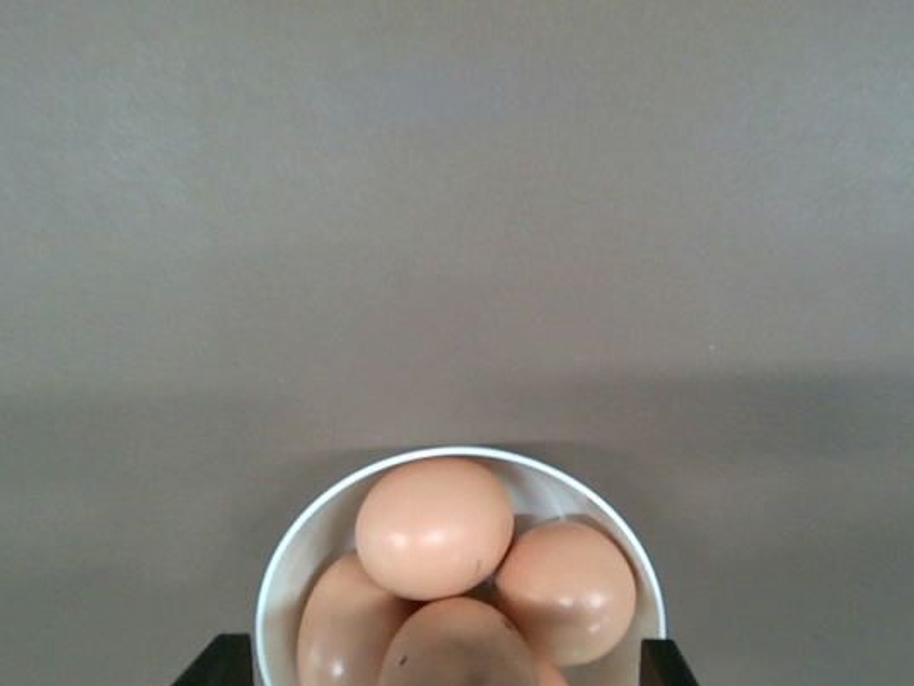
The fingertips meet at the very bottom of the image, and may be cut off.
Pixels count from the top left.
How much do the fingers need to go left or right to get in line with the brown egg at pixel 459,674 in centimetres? Right 0.2 cm.
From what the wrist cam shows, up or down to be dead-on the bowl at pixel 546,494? Up.
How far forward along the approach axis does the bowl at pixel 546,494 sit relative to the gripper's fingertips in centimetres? Roughly 4.7 cm.
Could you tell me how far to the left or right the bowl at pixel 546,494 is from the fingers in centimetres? Right 2.7 cm.
